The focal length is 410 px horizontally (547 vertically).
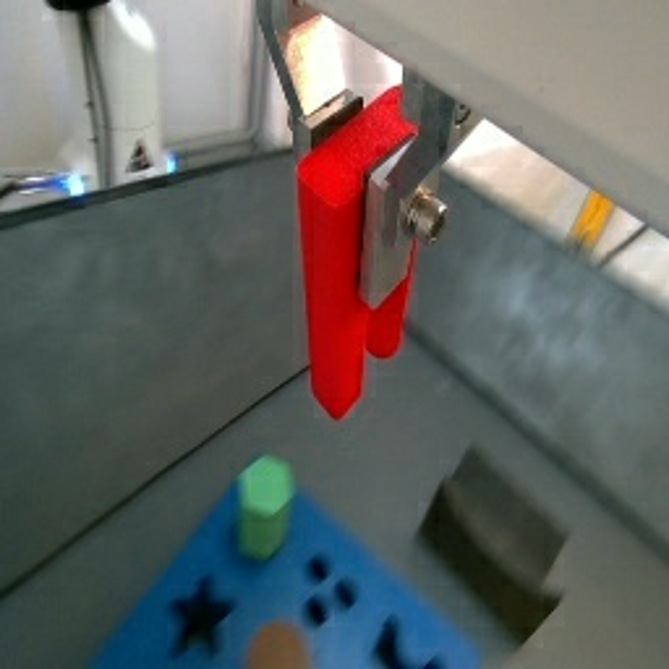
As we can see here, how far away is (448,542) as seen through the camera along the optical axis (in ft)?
1.33

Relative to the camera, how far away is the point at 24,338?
13.53 inches

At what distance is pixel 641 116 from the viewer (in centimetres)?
5.6

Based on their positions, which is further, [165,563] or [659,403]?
[659,403]

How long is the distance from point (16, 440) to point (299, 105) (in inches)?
13.60

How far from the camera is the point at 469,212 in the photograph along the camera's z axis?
65.1 centimetres

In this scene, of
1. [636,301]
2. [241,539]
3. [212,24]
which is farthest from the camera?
[212,24]

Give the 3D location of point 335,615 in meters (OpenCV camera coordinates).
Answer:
(0.007, 0.164, 0.319)

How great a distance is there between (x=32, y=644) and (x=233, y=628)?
15.8 cm

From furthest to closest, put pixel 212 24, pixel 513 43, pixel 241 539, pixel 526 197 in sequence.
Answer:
1. pixel 212 24
2. pixel 526 197
3. pixel 241 539
4. pixel 513 43

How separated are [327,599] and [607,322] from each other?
1.566ft

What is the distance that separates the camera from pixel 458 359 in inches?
24.02

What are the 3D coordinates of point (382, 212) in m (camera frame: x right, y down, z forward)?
(0.016, -0.026, 0.114)

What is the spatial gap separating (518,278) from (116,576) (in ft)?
1.89

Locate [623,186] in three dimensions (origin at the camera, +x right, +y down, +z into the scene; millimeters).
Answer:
(44, -17, 60)

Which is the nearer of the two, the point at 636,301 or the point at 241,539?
the point at 241,539

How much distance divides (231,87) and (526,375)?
857mm

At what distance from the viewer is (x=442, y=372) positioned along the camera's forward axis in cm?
60.8

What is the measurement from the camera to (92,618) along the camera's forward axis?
0.33 metres

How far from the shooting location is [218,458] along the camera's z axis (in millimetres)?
442

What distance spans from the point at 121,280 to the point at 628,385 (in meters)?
0.62

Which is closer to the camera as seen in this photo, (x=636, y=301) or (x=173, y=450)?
(x=173, y=450)

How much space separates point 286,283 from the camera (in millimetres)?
531
